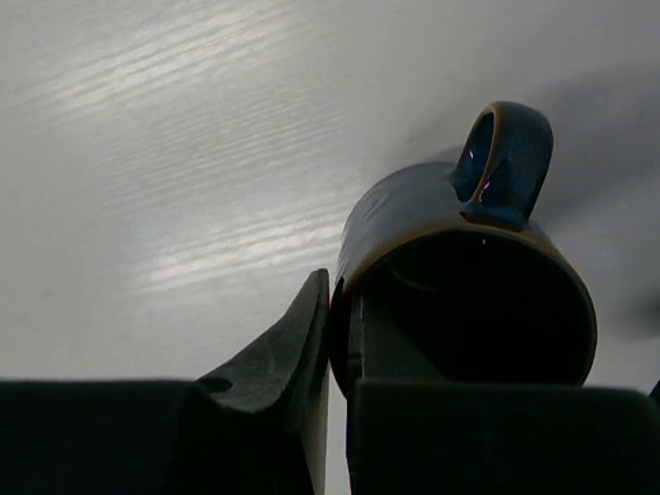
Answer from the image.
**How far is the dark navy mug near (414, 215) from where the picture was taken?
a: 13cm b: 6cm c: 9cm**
a: 13cm

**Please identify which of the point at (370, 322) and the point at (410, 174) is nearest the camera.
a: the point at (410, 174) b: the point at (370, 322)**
b: the point at (370, 322)

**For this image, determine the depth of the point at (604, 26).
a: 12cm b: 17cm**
b: 17cm

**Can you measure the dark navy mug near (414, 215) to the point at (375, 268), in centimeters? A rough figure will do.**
2cm.

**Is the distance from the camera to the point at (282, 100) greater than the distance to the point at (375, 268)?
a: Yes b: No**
a: Yes

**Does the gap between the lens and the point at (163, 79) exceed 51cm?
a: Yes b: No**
b: No

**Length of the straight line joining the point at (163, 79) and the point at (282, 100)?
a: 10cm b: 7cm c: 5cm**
c: 5cm

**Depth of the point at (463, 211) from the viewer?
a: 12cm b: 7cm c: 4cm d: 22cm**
a: 12cm

